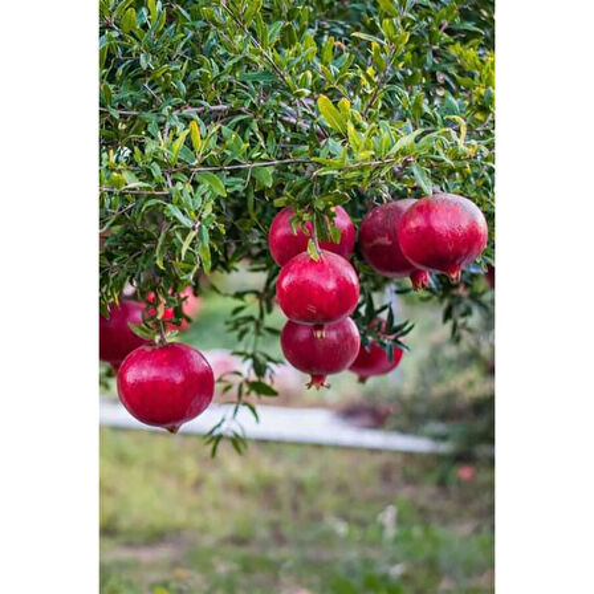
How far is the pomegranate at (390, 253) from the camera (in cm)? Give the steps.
Edge pixels: (413, 199), (414, 288)
Actual size ≈ 8.7 cm
Apparent size = √((414 - 413)² + (288 - 199)²) = 89 px
Focal length ≈ 1400 px
Distance = focal length · actual size / apparent size = 1400 · 8.7 / 89 = 136.9 cm
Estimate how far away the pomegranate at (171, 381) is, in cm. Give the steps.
Edge pixels: (116, 385), (214, 385)
Actual size ≈ 9.0 cm
Apparent size = 214 - 116 = 98 px
Distance = focal length · actual size / apparent size = 1400 · 9.0 / 98 = 128.6 cm
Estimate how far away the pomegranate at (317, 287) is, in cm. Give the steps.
Edge pixels: (276, 287), (359, 287)
Actual size ≈ 7.3 cm
Apparent size = 359 - 276 = 83 px
Distance = focal length · actual size / apparent size = 1400 · 7.3 / 83 = 123.1 cm
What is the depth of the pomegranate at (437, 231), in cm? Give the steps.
Edge pixels: (397, 236), (488, 236)
Actual size ≈ 7.9 cm
Apparent size = 488 - 397 = 91 px
Distance = focal length · actual size / apparent size = 1400 · 7.9 / 91 = 121.5 cm
